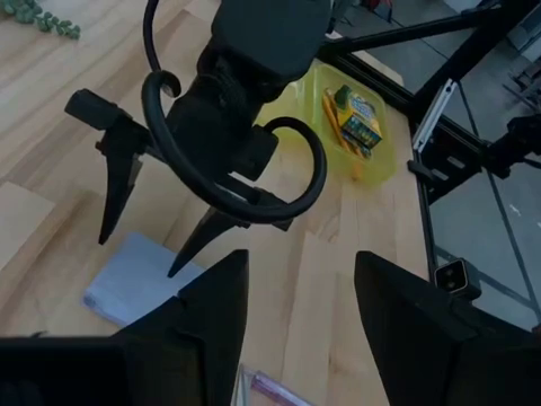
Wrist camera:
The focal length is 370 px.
I need to know if the point at (104, 194) is closer than 30 in to the camera. True or false? -> true
Which is more close to camera, the point at (427, 261) or the point at (417, 106)? Tell me briefly. -> The point at (427, 261), it seems.
The point at (486, 199) and the point at (370, 120): which one is nearer to the camera? Tell me briefly. -> I'd say the point at (370, 120).
Give me the range from the camera to the point at (92, 256). Round it. Tell me briefly. -> 12 in.
Measure the straight-line distance from the point at (417, 106) to the point at (427, 261). Round it. Tell me briefly. -> Just about 16 in.
Distance, the point at (464, 328) to the point at (370, 120)? Round it. Tell me briefly. -> It's about 24 in.
